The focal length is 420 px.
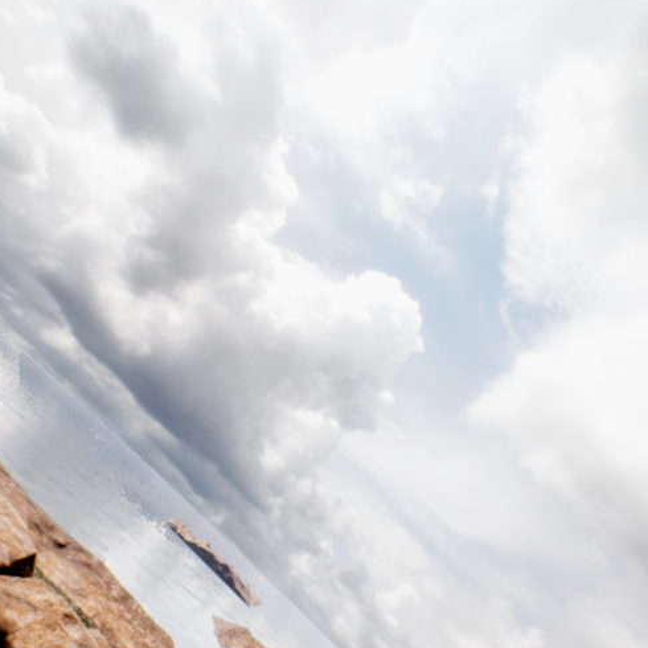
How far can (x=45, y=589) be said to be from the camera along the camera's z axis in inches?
978

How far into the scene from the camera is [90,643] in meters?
24.3

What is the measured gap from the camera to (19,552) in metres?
29.3

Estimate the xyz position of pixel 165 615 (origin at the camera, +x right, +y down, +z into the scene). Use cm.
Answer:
(-2930, 5466, 7639)

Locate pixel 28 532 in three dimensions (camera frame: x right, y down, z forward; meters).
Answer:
(-24.30, 17.36, 34.38)

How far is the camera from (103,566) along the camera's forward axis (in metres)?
44.4

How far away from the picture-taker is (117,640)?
3682 centimetres

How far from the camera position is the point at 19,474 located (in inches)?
3066

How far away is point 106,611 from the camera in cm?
3877

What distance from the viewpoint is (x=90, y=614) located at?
3634 centimetres

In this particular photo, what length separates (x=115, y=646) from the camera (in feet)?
119
